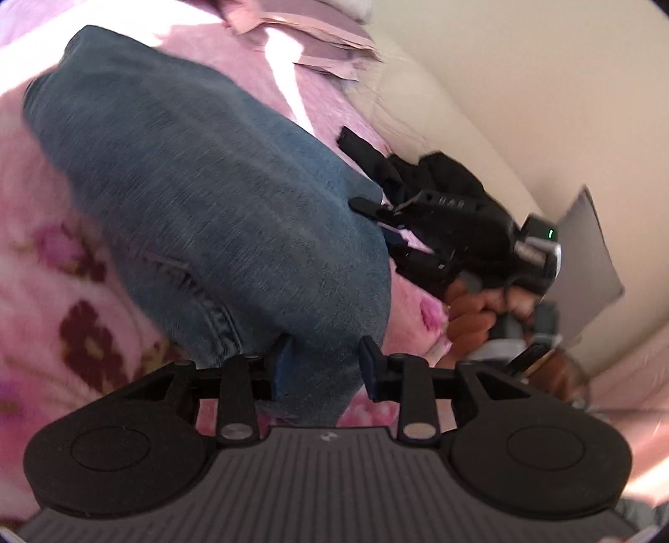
### Camera-wise, the grey cushion at pixel (586,259) or the pink blanket at pixel (62,292), which is closer?
The pink blanket.

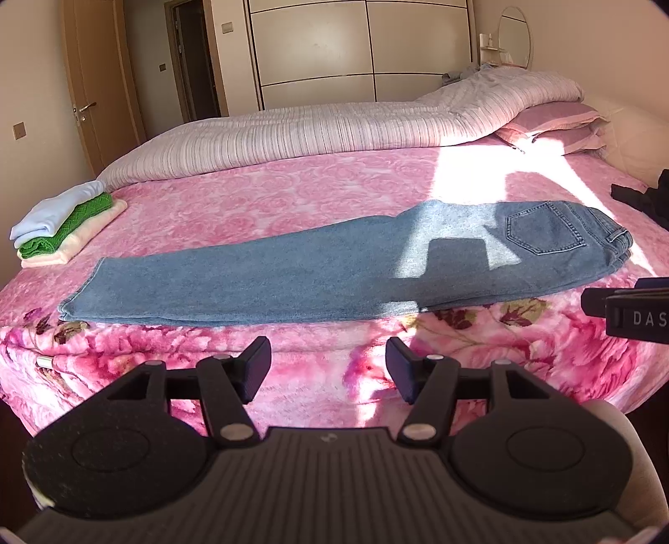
### Camera-wise, the bed at pixel (293,201) or the striped duvet at pixel (314,134), which is closer?
The bed.

